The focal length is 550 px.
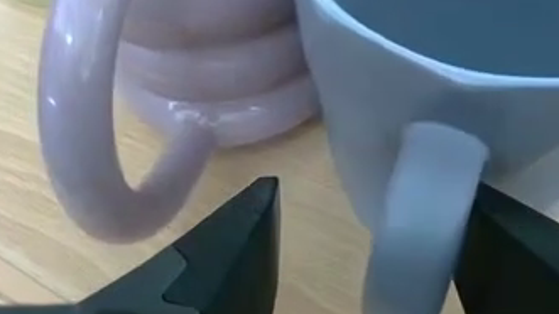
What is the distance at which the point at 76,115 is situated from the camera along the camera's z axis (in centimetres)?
10.8

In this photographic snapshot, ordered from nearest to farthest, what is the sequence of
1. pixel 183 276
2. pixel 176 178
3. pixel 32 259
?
pixel 183 276 < pixel 176 178 < pixel 32 259

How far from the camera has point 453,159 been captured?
87 mm

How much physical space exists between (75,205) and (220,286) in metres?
0.063

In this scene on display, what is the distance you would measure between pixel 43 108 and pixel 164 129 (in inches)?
2.74

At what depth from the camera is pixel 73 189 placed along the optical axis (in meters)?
0.114

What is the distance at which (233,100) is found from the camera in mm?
169

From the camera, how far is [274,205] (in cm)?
9.4

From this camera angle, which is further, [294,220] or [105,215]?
[294,220]

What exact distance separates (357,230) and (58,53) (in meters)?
0.103

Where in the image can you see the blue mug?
(524,14)

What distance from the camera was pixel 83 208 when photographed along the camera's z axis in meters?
0.118

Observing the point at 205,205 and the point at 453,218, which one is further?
the point at 205,205

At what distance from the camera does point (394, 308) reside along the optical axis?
0.295 feet

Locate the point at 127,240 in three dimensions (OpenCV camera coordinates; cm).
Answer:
(-3.6, 1.9, 13.4)

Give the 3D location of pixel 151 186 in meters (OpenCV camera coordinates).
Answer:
(-0.035, 0.008, 0.153)

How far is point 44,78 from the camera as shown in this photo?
0.355ft

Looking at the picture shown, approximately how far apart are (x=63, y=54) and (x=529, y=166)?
0.292 ft
